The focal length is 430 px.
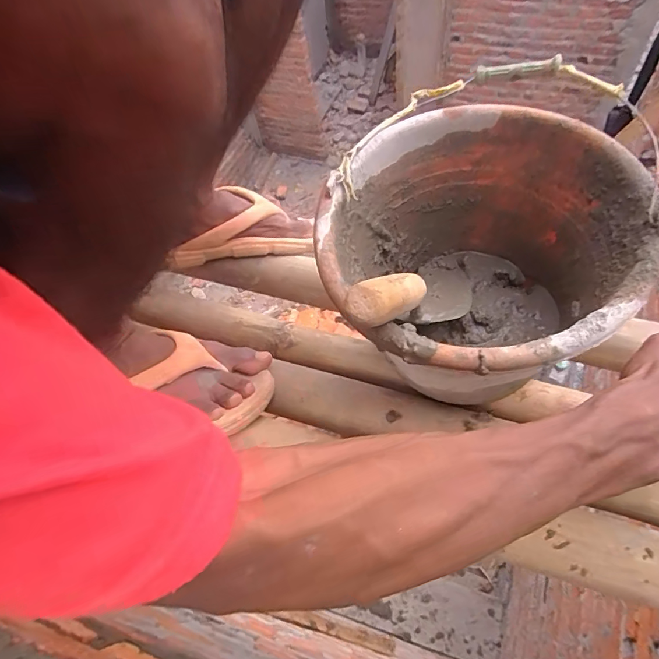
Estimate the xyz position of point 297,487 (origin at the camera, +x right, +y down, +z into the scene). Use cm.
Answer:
(-1.3, 6.9, 18.4)

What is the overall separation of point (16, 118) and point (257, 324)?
0.41 m

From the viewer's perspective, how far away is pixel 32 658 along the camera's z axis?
0.33m

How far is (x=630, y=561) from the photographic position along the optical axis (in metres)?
0.33

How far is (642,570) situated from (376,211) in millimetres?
402

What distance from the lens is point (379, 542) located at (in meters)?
0.18

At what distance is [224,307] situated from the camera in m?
0.58

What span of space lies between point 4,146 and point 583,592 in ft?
4.79

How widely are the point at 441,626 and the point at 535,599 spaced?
0.59 meters

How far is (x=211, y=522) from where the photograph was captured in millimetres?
162

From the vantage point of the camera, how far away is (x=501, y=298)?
0.46 meters

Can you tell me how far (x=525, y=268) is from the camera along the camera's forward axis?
49.8 centimetres

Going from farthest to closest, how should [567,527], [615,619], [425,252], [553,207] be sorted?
[615,619] > [425,252] > [553,207] > [567,527]

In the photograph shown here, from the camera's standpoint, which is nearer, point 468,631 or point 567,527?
point 567,527

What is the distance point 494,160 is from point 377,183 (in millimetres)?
128

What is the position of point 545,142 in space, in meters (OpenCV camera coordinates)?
(0.209, -0.178, 0.404)

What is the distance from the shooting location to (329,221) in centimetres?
36.6

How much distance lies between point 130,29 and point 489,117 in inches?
14.51

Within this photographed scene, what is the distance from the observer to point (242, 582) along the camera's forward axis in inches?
6.94

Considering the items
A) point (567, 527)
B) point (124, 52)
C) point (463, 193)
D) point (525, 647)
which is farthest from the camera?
point (525, 647)

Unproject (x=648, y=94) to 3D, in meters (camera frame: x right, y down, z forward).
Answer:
(1.348, -0.983, 1.746)

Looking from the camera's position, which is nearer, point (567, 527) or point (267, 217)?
point (567, 527)
